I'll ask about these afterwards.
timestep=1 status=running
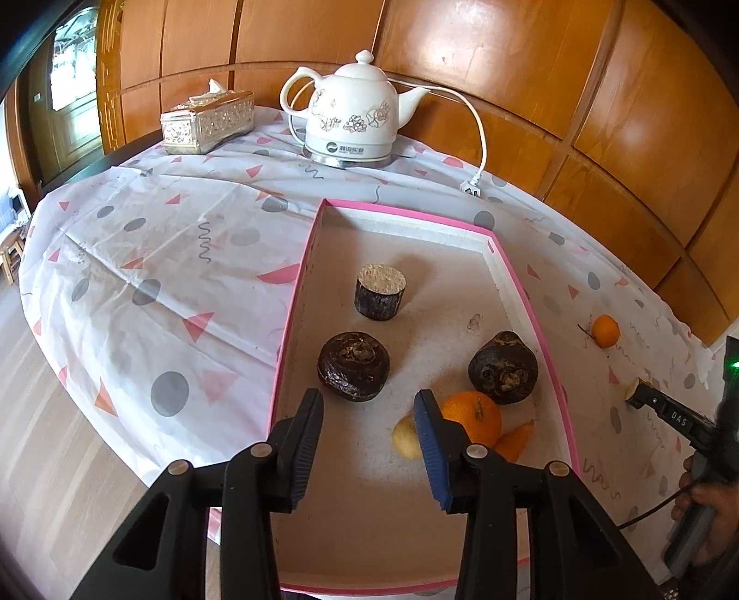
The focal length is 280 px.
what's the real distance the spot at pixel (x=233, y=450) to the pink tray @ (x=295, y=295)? ~10.1 centimeters
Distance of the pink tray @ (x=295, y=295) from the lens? ~17.4 centimeters
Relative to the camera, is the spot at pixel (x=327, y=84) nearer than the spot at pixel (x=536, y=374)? nope
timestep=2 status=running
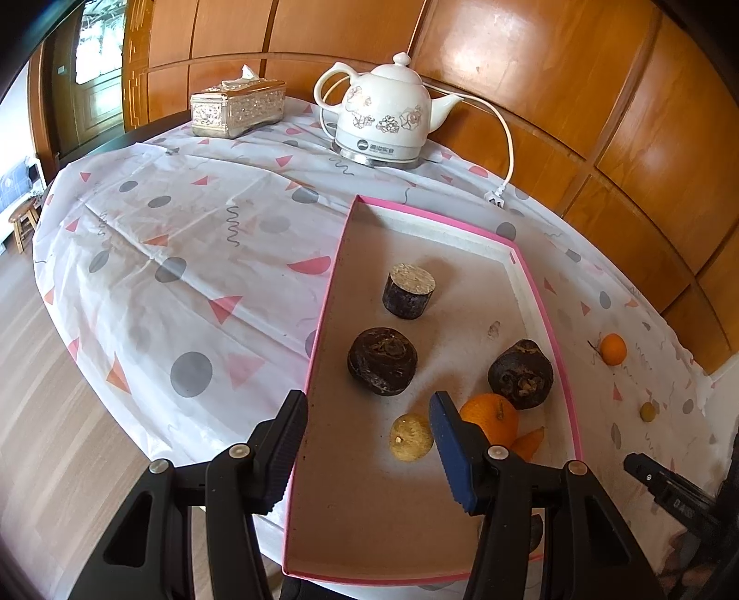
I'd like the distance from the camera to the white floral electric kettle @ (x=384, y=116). ~32.2 centimeters
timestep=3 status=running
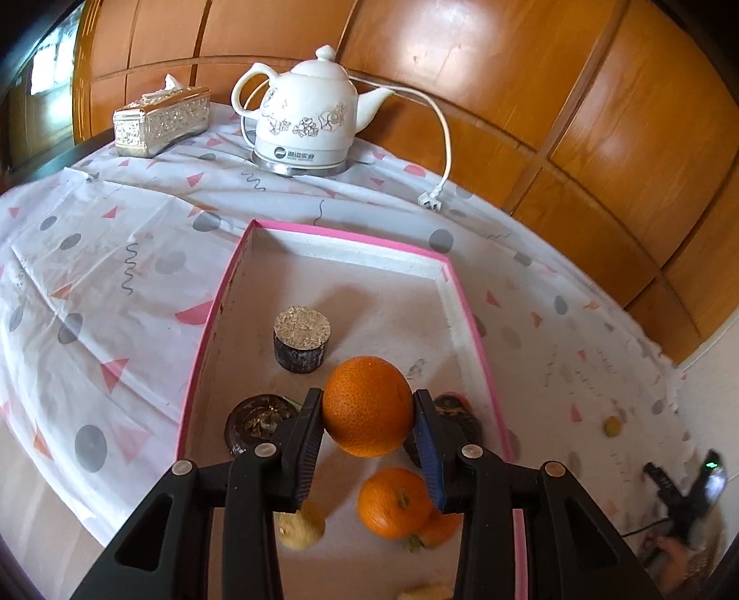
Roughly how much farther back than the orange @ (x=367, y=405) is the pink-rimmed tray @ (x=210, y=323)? ~5.3 centimeters
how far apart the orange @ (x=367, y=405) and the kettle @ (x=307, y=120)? ~34.5 centimeters
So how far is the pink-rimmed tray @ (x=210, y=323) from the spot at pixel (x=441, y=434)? ~13.7 centimeters
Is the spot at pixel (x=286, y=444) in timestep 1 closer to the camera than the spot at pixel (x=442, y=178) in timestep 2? yep
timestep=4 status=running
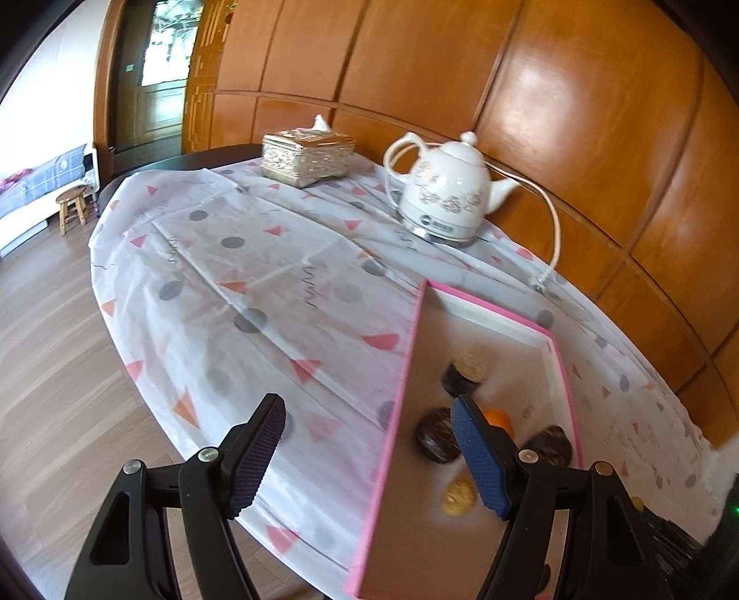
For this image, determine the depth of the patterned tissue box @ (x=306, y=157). ~44.0 centimeters
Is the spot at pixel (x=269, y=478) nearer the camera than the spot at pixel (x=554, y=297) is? yep
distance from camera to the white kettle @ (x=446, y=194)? ~39.1 centimeters
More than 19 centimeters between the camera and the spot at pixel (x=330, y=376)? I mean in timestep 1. nope
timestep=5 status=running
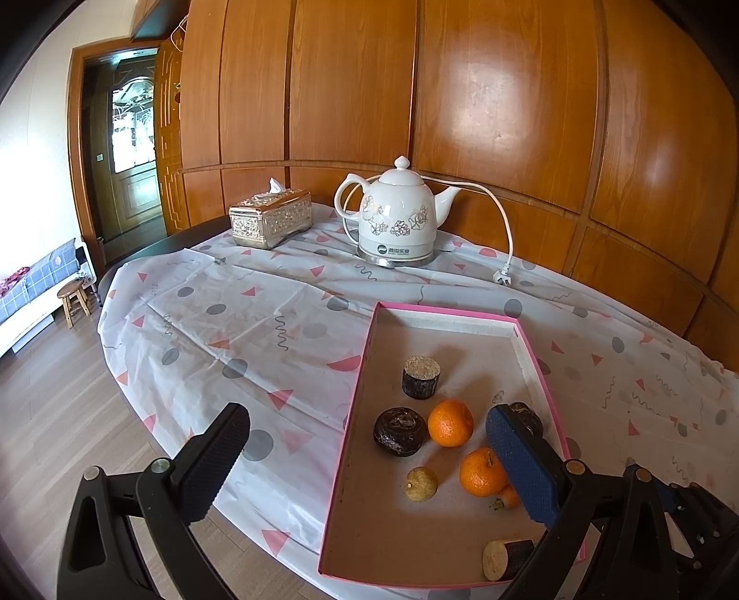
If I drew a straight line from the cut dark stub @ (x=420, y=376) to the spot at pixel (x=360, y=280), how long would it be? ~23.0 centimeters
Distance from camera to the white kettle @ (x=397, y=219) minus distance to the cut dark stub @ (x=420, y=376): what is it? ~20.0 centimeters
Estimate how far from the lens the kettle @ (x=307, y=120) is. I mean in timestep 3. ~28.4 centimeters
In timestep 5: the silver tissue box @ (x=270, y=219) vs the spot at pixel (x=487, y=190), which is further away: the silver tissue box @ (x=270, y=219)
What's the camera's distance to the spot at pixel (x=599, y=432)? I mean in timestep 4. ~25.0 centimeters
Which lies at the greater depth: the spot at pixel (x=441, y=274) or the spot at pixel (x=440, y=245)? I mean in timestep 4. the spot at pixel (x=440, y=245)
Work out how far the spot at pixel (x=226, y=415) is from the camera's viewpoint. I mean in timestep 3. ~14.3 centimeters
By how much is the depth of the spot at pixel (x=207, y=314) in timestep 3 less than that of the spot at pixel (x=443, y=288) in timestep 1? 6.2 centimeters
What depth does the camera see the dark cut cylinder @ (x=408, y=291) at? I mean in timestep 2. ~19.1 centimeters
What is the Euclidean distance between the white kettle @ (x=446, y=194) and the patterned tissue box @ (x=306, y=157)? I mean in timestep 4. ~25.4 centimeters
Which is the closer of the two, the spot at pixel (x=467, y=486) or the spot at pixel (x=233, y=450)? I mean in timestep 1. the spot at pixel (x=467, y=486)
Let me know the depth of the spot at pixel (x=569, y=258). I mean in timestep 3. ~43.6 centimeters
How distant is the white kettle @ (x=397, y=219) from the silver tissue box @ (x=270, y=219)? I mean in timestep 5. ~26.4 centimeters
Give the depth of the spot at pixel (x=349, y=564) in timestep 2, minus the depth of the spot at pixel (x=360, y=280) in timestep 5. -33.2 centimeters
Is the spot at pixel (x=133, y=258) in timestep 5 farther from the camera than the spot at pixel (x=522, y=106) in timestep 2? yep
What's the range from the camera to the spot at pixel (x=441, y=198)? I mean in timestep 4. ~39.6 centimeters
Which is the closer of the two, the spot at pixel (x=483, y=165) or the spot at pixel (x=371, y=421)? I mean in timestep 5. the spot at pixel (x=371, y=421)
